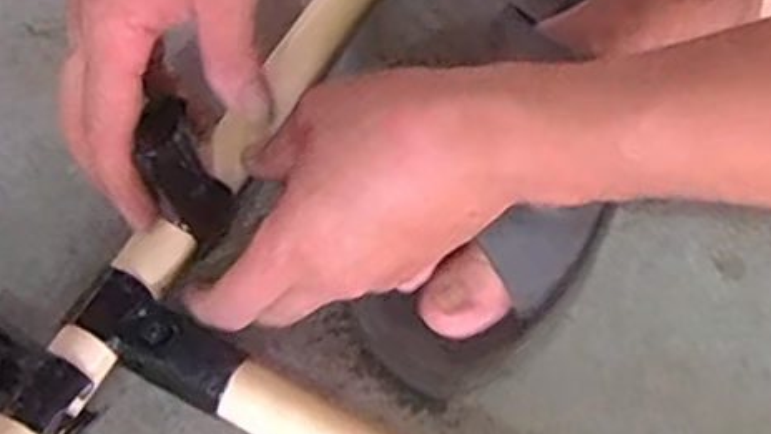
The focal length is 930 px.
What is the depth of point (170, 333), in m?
0.399
